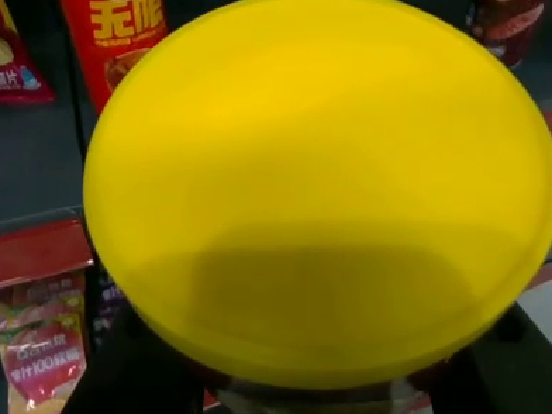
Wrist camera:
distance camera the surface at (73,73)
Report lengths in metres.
about 0.459 metres

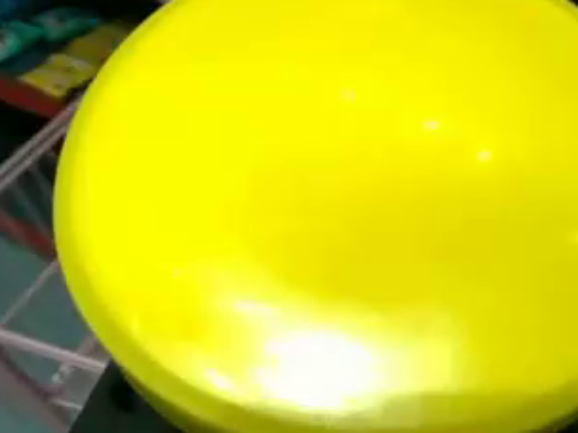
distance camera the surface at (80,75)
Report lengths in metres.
about 1.000 metres

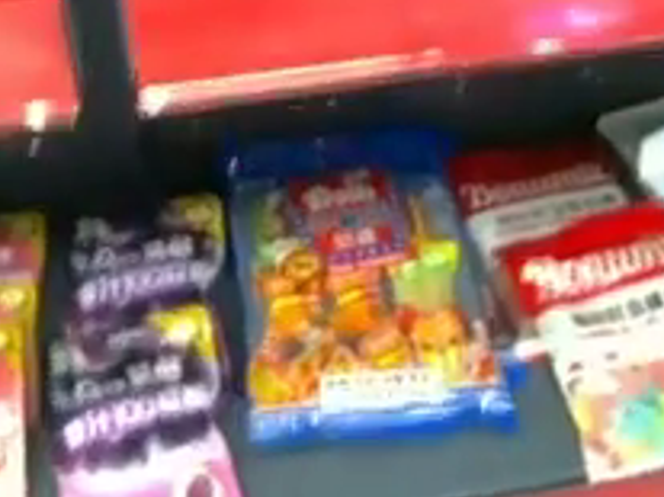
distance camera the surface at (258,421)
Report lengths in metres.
about 0.625 metres

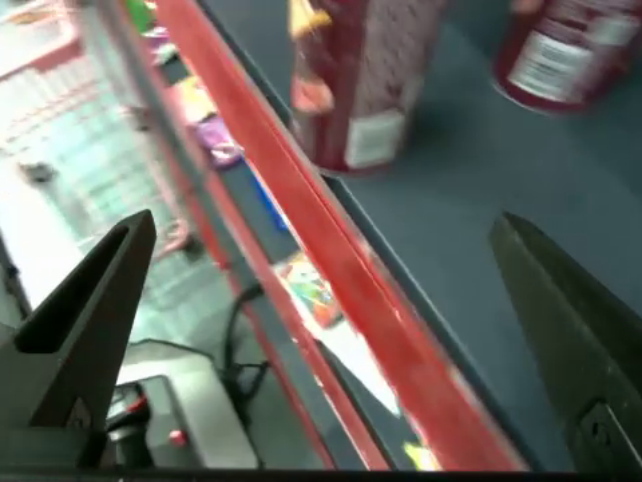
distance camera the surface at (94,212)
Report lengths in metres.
about 1.269 metres

